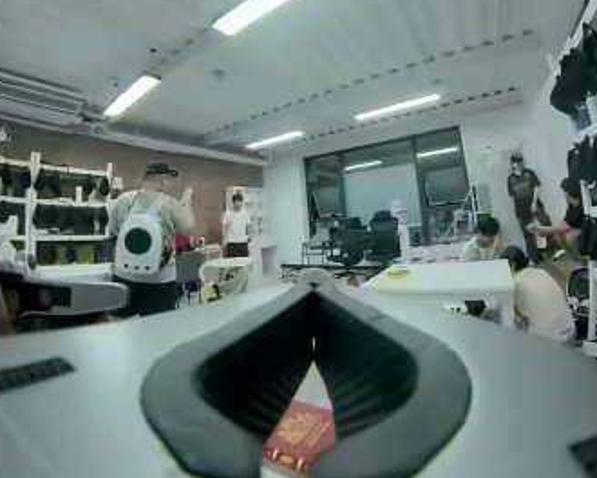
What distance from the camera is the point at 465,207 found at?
420.6 centimetres

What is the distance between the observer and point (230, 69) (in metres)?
2.655

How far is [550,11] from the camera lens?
140.0cm

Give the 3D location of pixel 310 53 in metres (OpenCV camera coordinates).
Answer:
(0.103, -1.927, 2.410)

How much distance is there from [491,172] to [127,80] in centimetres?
525.8

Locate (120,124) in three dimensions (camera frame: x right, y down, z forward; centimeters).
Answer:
(-292.5, -165.8, 372.5)

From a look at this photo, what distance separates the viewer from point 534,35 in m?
1.801

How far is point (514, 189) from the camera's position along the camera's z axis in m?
3.248

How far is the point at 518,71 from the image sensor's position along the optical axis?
2.659 metres

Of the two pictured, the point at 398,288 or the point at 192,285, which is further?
the point at 192,285

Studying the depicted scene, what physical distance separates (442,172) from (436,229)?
996 mm

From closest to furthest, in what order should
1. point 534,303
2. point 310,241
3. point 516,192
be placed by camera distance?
point 534,303
point 516,192
point 310,241

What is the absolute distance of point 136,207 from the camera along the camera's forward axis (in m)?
1.940

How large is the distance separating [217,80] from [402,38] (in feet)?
7.349

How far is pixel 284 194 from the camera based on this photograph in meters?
5.435

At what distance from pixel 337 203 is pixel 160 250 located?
12.217 ft

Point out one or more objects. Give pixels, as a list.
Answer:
- red book (299, 431)

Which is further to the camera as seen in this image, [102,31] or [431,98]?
[431,98]
